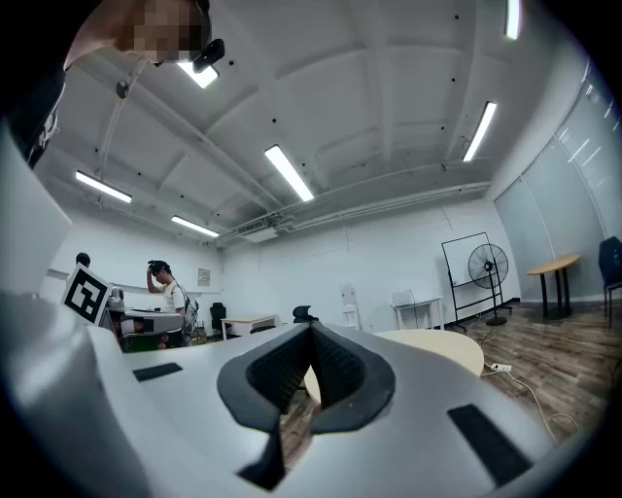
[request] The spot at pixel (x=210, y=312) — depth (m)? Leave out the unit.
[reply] 3.778
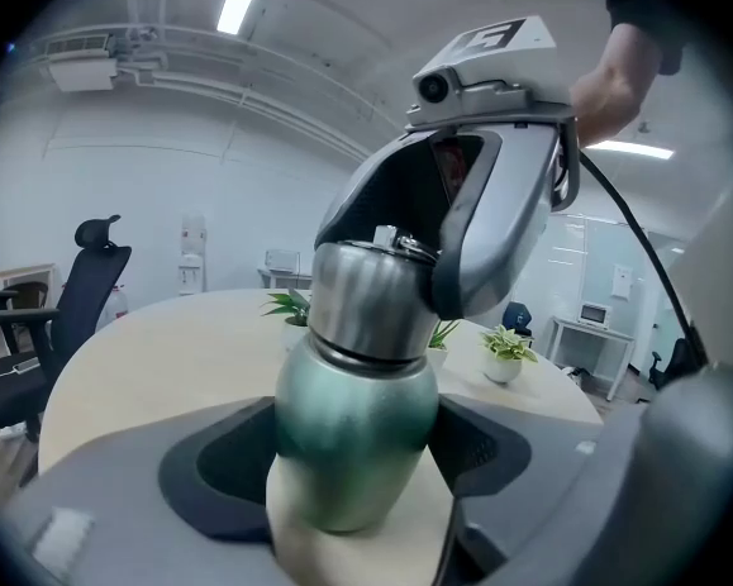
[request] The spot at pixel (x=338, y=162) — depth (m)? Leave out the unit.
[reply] 2.847
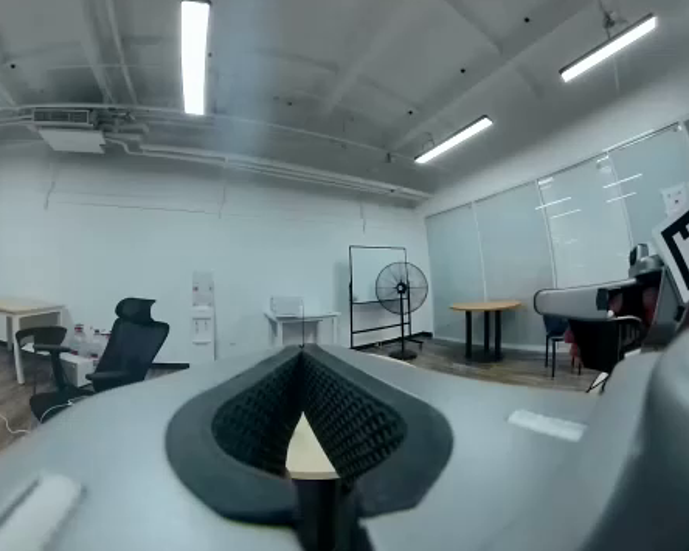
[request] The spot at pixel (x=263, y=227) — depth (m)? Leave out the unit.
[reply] 3.104
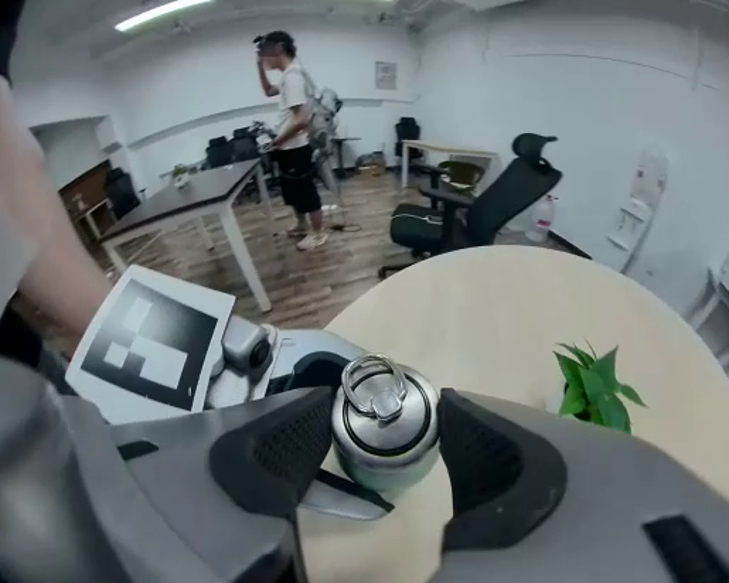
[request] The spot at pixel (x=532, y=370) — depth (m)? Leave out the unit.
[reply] 0.218
